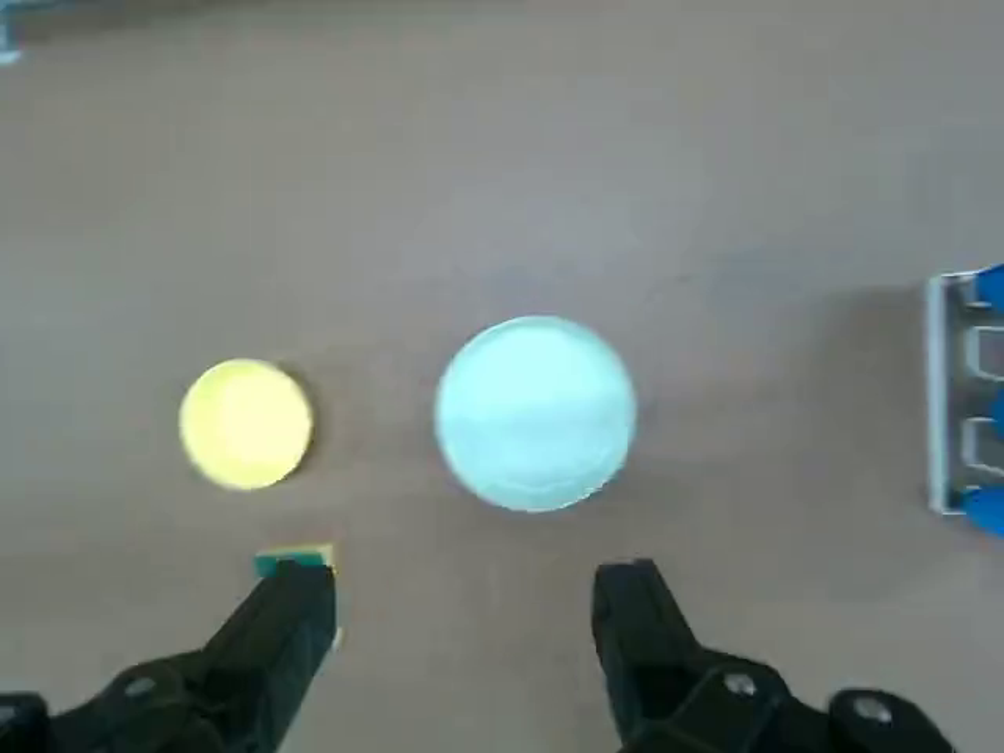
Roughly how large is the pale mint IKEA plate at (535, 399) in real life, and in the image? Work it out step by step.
True size ≈ 18.8 cm
Edge pixels: (435, 414), (636, 414)
Size in the image = 636 − 435 = 201 px
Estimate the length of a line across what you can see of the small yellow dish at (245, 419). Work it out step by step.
True size ≈ 11.7 cm
Edge pixels: (200, 470), (291, 379)
Size in the image = √((291 − 200)² + (470 − 379)²) = 129 px
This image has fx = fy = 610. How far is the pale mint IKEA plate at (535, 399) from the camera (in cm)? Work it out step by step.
Distance from the camera = focal length × true size / size in the image = 610 × 18.8 / 201 = 57.1 cm
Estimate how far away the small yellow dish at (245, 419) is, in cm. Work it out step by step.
Distance from the camera = focal length × true size / size in the image = 610 × 11.7 / 129 = 55.3 cm
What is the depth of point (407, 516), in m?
0.604
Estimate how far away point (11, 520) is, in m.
0.620
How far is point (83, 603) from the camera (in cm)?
62.8
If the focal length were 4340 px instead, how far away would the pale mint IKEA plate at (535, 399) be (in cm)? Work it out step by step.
Distance from the camera = focal length × true size / size in the image = 4340 × 18.8 / 201 = 405.9 cm
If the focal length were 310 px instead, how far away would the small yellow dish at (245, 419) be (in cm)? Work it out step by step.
Distance from the camera = focal length × true size / size in the image = 310 × 11.7 / 129 = 28.1 cm
